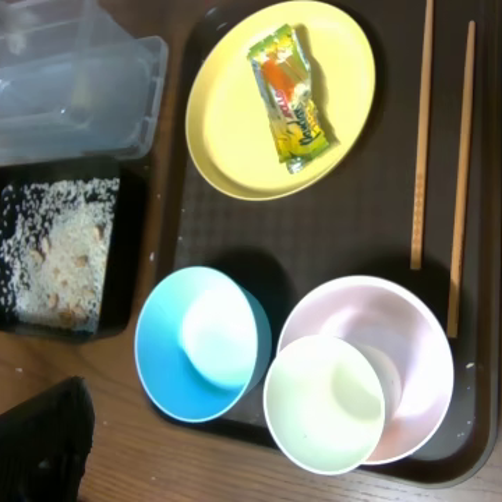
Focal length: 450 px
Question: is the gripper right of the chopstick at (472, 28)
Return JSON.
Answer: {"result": false}

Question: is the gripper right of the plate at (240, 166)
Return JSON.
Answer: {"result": true}

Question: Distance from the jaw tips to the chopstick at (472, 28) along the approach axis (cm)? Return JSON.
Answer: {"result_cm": 30.8}

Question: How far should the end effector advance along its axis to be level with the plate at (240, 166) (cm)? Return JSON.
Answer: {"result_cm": 33.8}

